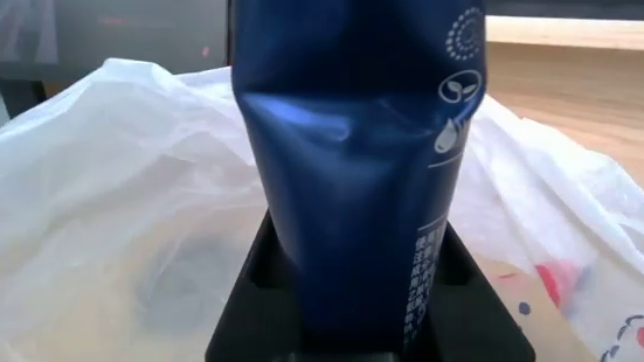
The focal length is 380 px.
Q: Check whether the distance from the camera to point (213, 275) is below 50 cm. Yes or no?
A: Yes.
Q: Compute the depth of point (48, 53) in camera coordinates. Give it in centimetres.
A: Around 33.9 cm.
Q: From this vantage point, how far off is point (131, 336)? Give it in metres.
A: Around 0.167 m.
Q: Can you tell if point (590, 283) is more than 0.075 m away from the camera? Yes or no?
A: Yes.
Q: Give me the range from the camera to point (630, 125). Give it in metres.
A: Around 0.348 m.
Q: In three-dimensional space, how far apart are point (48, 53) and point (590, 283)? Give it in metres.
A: Around 0.436 m.
